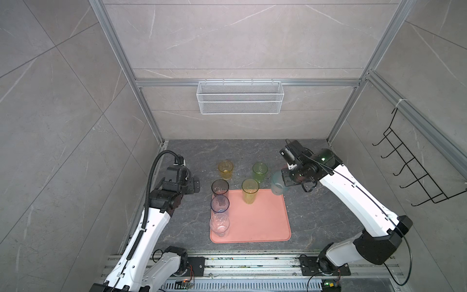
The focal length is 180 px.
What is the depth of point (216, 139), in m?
1.250
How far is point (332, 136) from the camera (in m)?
1.235
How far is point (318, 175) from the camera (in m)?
0.485
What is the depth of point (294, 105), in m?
1.069
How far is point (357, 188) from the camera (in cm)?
44.0
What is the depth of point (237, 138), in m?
1.250
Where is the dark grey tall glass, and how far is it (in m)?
(221, 186), 0.812 m
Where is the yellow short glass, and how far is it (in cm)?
(226, 172), 97.2 cm
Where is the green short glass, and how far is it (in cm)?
(259, 171), 104.4 cm
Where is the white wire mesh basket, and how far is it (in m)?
(211, 101), 0.903 m
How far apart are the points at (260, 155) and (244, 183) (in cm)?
34.2
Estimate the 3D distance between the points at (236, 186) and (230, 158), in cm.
20.6
